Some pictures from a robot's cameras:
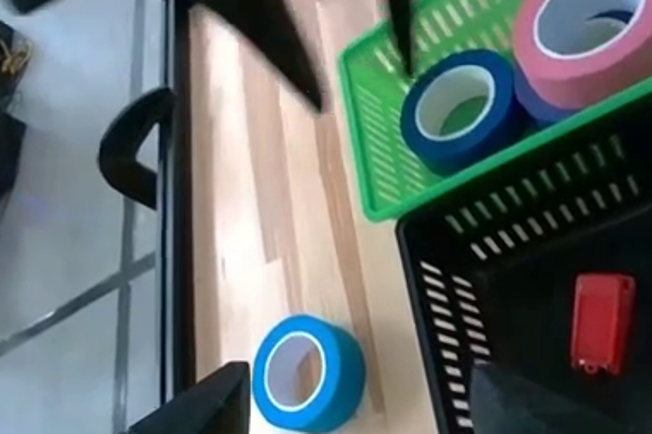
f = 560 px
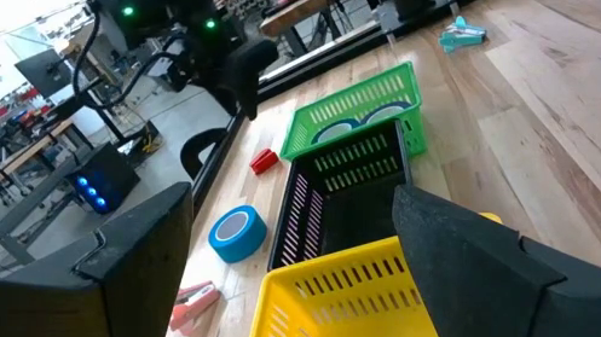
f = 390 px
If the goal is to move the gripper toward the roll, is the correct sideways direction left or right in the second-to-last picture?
left

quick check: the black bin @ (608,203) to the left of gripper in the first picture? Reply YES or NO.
NO

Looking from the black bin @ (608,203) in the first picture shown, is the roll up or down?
down

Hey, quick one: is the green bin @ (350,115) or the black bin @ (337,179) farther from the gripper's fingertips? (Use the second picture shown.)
green bin

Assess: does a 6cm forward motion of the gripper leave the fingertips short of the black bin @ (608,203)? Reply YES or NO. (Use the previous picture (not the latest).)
YES

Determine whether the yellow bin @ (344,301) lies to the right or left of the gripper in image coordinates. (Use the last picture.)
right

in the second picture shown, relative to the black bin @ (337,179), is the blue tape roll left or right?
left

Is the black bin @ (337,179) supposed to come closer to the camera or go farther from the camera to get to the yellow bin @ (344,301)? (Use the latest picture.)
closer

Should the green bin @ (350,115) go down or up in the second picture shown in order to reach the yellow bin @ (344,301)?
down

